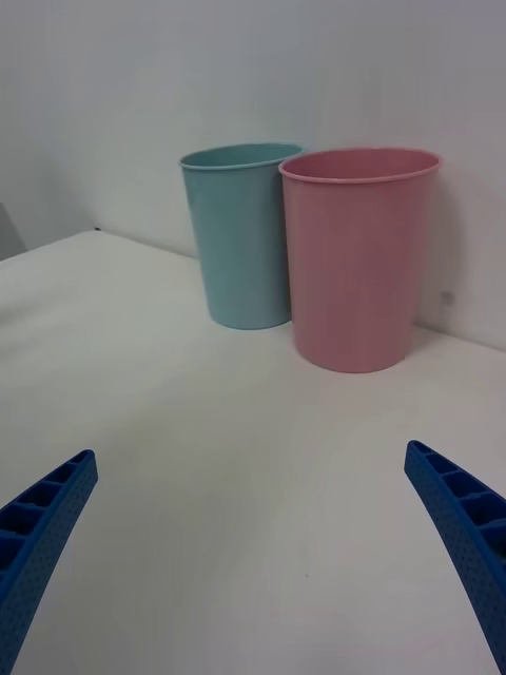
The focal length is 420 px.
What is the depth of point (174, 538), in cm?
33.4
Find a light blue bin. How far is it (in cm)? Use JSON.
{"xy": [238, 237], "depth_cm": 51.3}
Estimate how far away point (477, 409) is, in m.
0.421
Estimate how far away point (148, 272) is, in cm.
79.6
